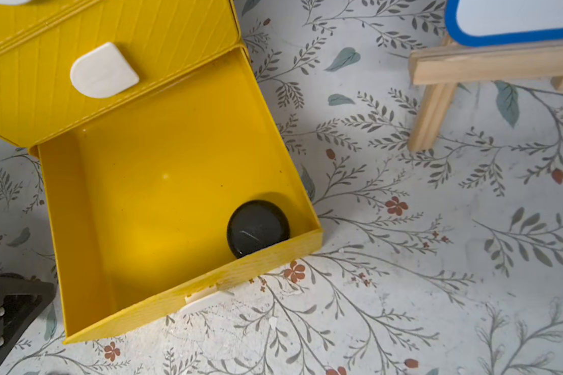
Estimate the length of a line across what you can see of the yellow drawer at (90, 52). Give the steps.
Actual size: about 6.7 cm
Opposite edges: (70, 14), (119, 104)
Size in pixels = sqrt((119 - 70)^2 + (104 - 14)^2) = 102 px
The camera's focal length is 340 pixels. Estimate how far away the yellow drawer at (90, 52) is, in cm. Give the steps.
Distance = focal length * actual size / size in pixels = 340 * 6.7 / 102 = 22.3 cm
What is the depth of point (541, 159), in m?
0.248
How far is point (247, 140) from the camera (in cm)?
30.9
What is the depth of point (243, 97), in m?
0.322
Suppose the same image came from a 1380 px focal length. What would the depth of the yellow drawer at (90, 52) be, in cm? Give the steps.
Distance = focal length * actual size / size in pixels = 1380 * 6.7 / 102 = 90.6 cm
